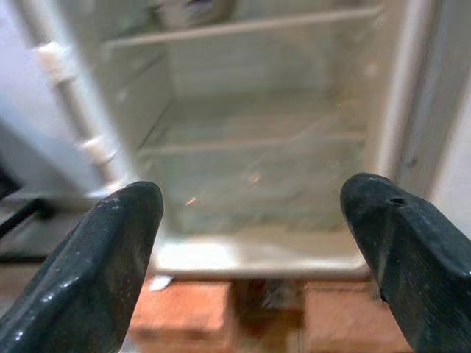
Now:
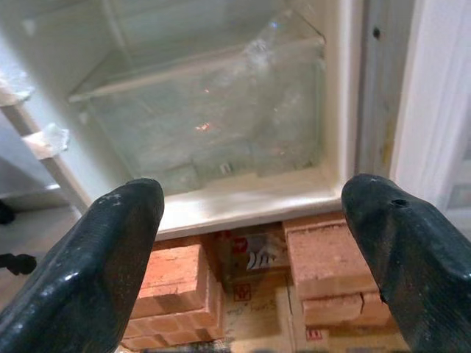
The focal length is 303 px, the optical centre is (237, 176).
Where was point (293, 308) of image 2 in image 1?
[301, 349]
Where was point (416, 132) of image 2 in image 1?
hidden
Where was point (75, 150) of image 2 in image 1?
hidden
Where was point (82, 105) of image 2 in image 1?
[147, 157]
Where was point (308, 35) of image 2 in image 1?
[352, 129]
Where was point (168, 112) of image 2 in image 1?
[218, 170]
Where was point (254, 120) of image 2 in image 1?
[292, 187]
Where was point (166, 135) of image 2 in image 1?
[213, 187]
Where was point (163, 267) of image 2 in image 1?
[195, 301]
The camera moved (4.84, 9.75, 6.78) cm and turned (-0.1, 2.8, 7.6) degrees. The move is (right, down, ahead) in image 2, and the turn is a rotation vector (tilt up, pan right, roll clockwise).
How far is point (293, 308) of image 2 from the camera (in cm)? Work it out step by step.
Same point in image 1: (301, 349)
Lens distortion: small
Corrected for the turn = (301, 349) rotated by (0.1, -2.8, -7.6) degrees = (308, 338)
Parallax in y = 338 - 308 = 30 px
Pixels from centre = 338 - 176 = 162 px
Depth = (focal length × move down - pixels from centre × move ahead) / parallax = (303 × 9.75 - 162 × 6.78) / 30 = (2954.25 - 1098.36) / 30 = 1855.89 / 30 = 61.9 cm
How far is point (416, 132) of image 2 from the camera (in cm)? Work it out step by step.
Same point in image 1: hidden, so can't triangulate
Depth ≈ 29.0 cm
